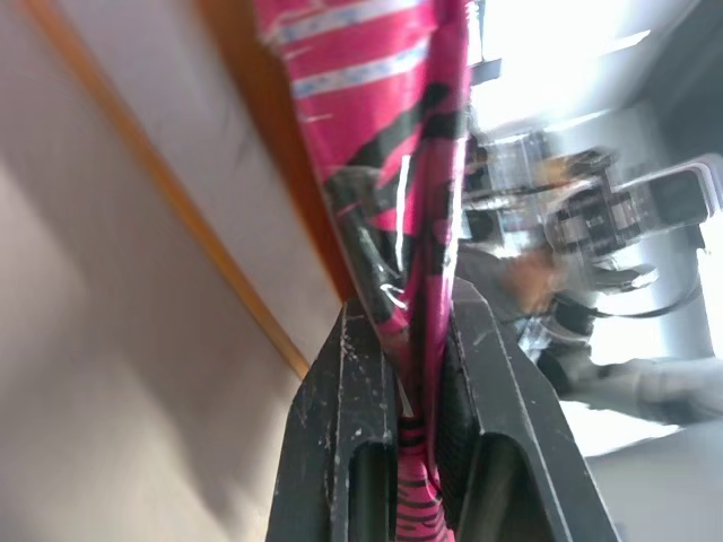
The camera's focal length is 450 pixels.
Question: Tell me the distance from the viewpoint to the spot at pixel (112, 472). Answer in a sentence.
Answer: The camera is 74 mm from the spot at pixel (112, 472).

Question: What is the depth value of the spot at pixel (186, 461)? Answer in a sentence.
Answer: It's 88 mm away.

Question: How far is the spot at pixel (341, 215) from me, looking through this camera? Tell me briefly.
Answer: Roughly 61 mm.

